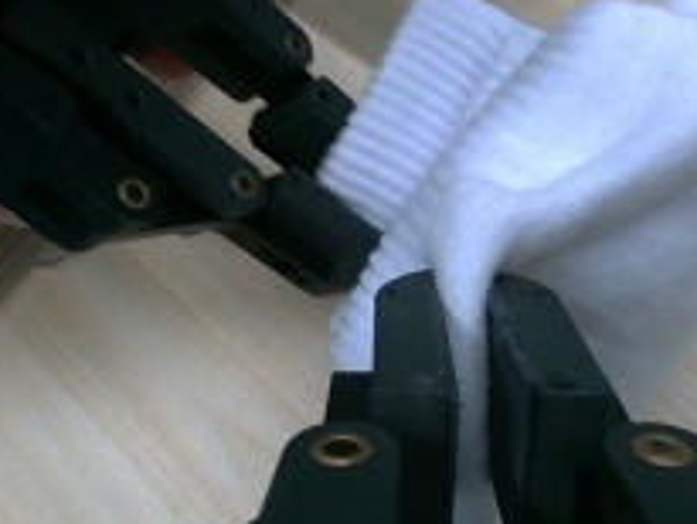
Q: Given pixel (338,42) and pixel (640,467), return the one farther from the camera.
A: pixel (338,42)
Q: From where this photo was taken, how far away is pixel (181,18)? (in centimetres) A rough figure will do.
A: 14
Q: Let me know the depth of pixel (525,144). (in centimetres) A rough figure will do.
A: 10
